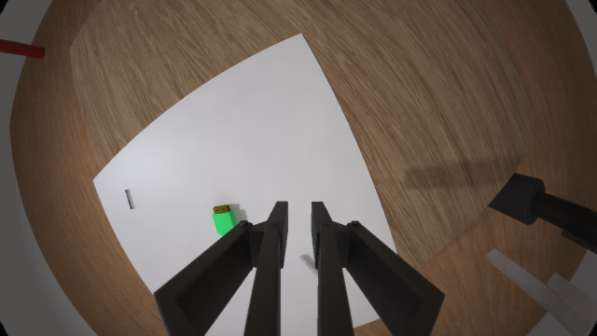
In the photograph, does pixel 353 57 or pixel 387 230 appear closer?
pixel 353 57

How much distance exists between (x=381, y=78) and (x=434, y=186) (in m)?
0.150

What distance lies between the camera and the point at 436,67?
0.206 metres

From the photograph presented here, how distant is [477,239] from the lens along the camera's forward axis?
840 millimetres

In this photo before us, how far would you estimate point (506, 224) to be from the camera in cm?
81.5

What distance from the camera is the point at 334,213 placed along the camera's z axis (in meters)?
0.240

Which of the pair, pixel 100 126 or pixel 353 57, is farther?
pixel 100 126

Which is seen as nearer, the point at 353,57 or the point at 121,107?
the point at 353,57

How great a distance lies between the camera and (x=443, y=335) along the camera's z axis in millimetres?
964

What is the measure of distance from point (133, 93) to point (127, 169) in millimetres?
118

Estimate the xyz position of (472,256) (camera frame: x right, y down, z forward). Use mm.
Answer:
(1036, 525, 857)

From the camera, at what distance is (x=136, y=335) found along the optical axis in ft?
3.965

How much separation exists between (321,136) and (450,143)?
0.562 feet

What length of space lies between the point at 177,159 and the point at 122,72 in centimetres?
19.6

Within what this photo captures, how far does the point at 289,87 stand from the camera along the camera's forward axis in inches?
8.76

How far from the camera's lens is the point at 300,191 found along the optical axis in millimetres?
239

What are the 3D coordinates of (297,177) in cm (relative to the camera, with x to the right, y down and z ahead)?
(-0.2, 1.1, 23.7)
